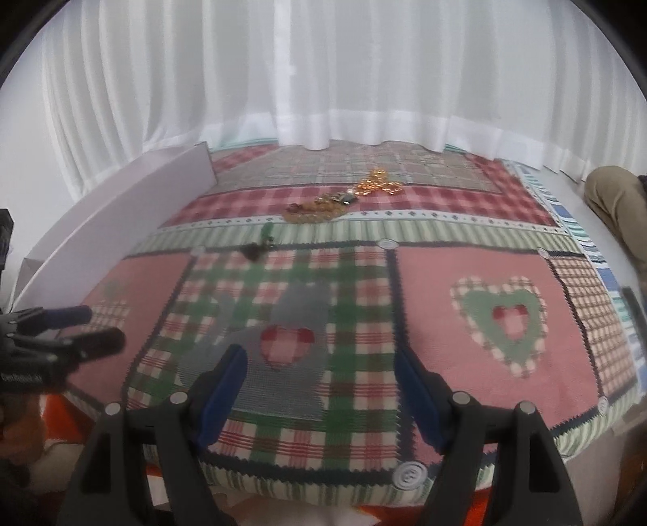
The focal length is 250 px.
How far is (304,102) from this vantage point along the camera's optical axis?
18.16 inches

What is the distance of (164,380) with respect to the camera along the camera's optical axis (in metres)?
0.178

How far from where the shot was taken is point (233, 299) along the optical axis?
0.807 ft

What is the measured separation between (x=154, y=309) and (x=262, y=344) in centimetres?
15.1

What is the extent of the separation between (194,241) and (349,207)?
9.01 inches

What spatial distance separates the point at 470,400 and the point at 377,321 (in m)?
0.145

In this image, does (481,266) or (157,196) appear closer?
(481,266)

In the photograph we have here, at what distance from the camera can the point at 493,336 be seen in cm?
18.3

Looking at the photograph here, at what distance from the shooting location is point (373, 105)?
463mm

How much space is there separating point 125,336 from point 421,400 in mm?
297

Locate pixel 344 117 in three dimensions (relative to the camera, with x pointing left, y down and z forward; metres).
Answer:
(-0.062, -0.396, 0.514)

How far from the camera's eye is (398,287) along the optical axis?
0.235 m

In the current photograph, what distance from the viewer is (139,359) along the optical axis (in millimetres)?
193

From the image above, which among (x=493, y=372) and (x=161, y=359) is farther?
(x=161, y=359)

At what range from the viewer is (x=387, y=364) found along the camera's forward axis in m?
0.183

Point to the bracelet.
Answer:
(309, 213)

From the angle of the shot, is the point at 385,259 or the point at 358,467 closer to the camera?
the point at 358,467

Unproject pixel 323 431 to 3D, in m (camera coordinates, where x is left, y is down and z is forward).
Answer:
(-0.003, 0.107, 0.152)
